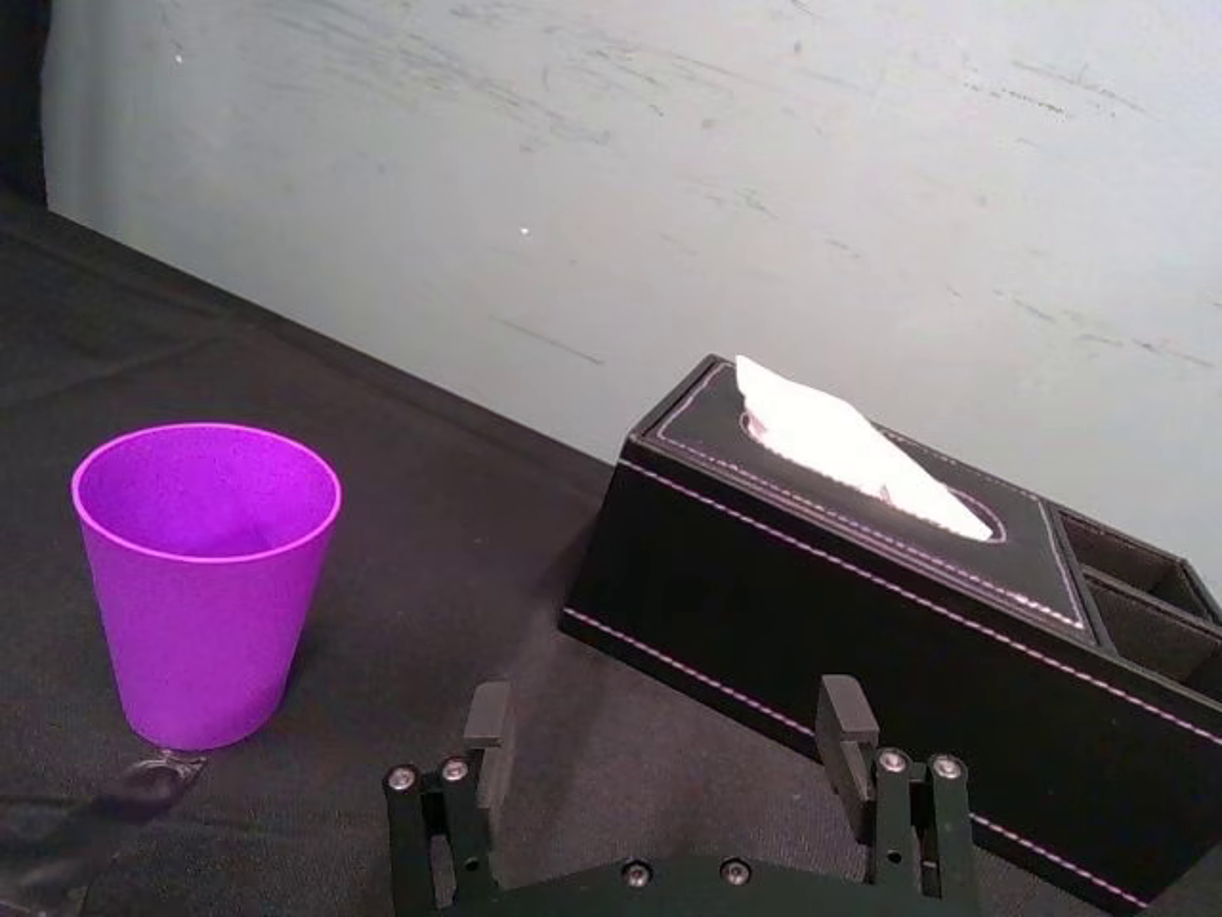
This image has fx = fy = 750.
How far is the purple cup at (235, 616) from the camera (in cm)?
22.7
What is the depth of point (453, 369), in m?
0.763
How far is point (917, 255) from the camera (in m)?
0.580
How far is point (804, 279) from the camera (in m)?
0.615
